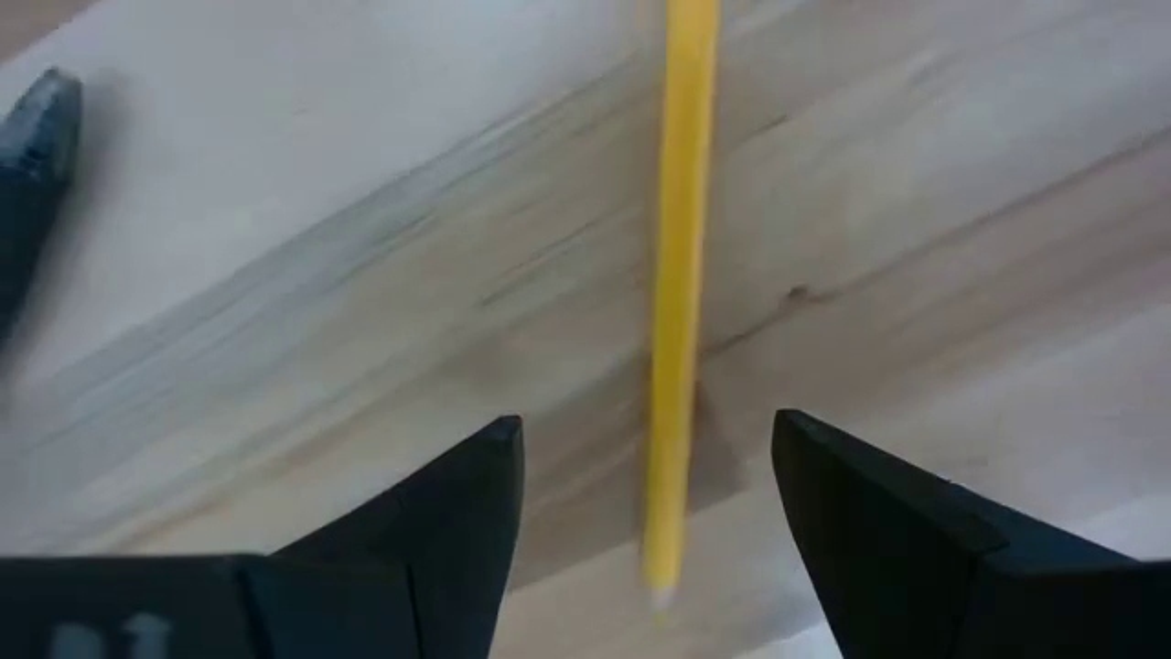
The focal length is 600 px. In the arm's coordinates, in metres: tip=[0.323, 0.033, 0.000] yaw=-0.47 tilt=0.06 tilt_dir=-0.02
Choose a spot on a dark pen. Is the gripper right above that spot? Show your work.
Dark pen: at (42, 125)
Spot straight below the gripper: (642, 424)
Offset right in the picture ≈ -0.097 m
Offset up in the picture ≈ 0.055 m
Picture right, in the arm's axes = (cos(yaw), sin(yaw)) = (cos(-0.47), sin(-0.47)) = (0.892, -0.453)
Picture up, in the arm's axes = (-sin(yaw), cos(yaw)) = (0.453, 0.892)
Move = offset right × picture right + offset up × picture up = -0.097 × (0.892, -0.453) + 0.055 × (0.453, 0.892) = (-0.062, 0.093) m
New position = tip + move = (0.323, 0.033) + (-0.062, 0.093) = (0.261, 0.126) m
Distance to move = √((-0.062)² + 0.093²) = 0.112 m
Lined up (within 0.02 m)? 0.112 ≥ 0.02, so no
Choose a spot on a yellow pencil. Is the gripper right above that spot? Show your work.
Yellow pencil: at (677, 249)
Spot straight below the gripper: (642, 424)
Offset right in the picture ≈ 0.005 m
Offset up in the picture ≈ 0.034 m
Picture right, in the arm's axes = (cos(yaw), sin(yaw)) = (cos(-0.47), sin(-0.47)) = (0.892, -0.453)
Picture up, in the arm's axes = (-sin(yaw), cos(yaw)) = (0.453, 0.892)
Move = offset right × picture right + offset up × picture up = 0.005 × (0.892, -0.453) + 0.034 × (0.453, 0.892) = (0.020, 0.028) m
New position = tip + move = (0.323, 0.033) + (0.020, 0.028) = (0.343, 0.061) m
Distance to move = √(0.020² + 0.028²) = 0.034 m
Lined up (within 0.02 m)? 0.034 ≥ 0.02, so no
